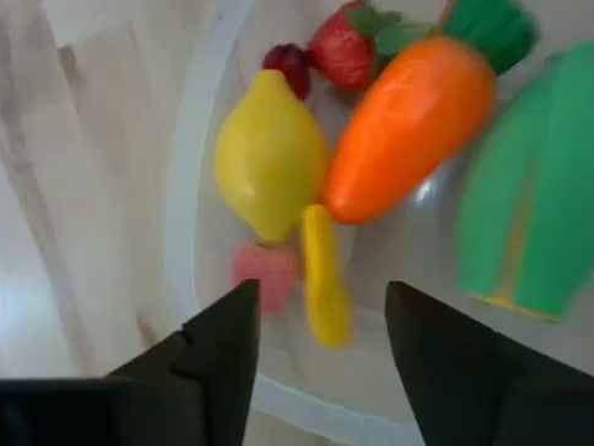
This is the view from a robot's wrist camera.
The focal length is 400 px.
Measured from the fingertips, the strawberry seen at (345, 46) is 5.1 inches away.
